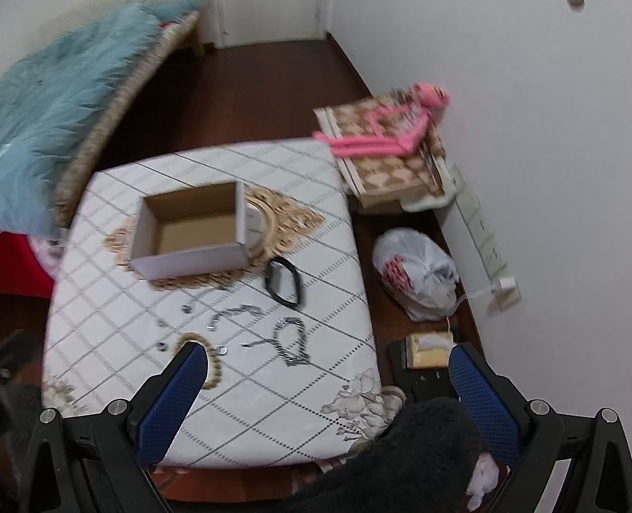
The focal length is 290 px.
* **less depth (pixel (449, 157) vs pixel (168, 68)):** pixel (449, 157)
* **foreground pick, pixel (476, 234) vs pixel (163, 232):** pixel (163, 232)
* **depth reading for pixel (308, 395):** 34.0 cm
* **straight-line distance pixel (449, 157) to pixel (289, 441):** 85.0 cm
